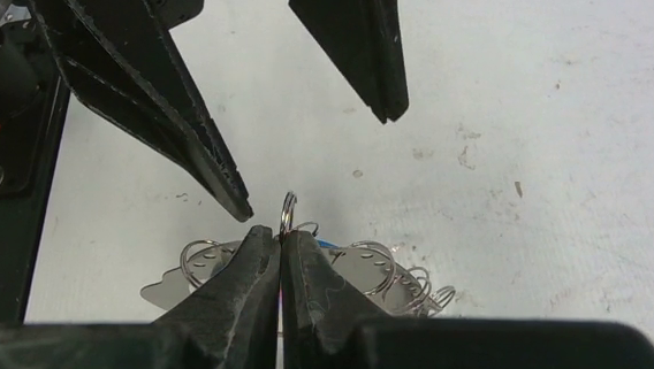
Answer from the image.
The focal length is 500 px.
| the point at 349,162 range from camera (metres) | 0.371 |
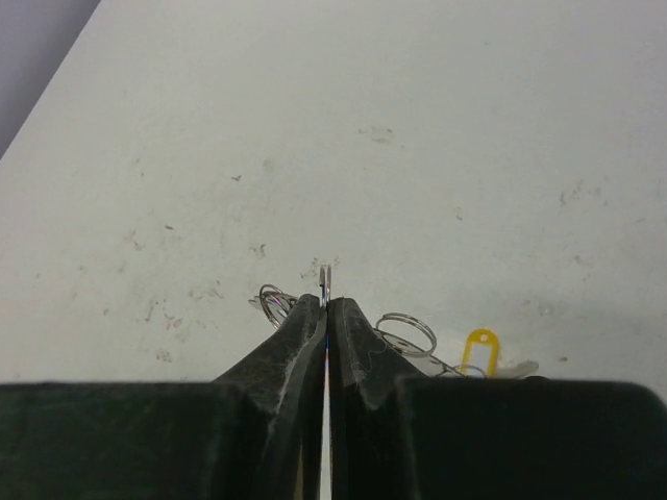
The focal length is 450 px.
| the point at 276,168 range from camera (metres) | 0.468 |
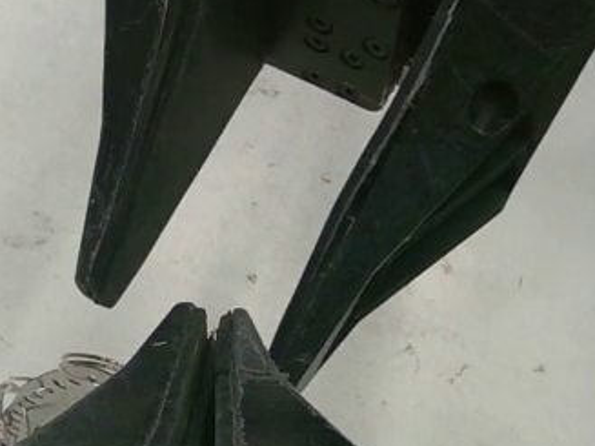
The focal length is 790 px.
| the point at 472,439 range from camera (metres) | 0.386 |
